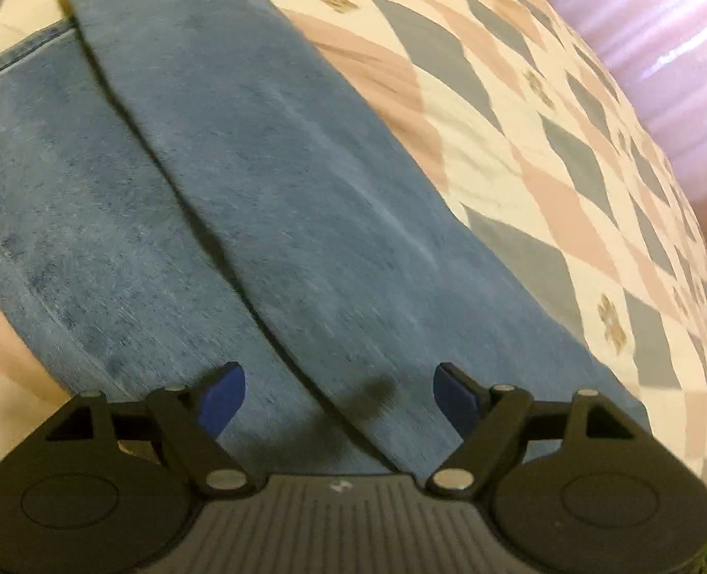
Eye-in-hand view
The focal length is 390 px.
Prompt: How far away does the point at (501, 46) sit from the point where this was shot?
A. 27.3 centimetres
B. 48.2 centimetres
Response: B

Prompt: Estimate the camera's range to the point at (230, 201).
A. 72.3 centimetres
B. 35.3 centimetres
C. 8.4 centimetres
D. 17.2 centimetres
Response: D

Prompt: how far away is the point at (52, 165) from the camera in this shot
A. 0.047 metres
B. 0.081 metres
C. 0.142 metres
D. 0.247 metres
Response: C

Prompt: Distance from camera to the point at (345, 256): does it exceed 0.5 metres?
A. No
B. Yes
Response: A

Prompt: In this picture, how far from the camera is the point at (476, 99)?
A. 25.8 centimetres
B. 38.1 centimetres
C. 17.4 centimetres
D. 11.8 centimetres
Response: B

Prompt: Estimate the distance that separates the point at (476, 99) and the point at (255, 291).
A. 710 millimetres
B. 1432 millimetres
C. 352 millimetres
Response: C

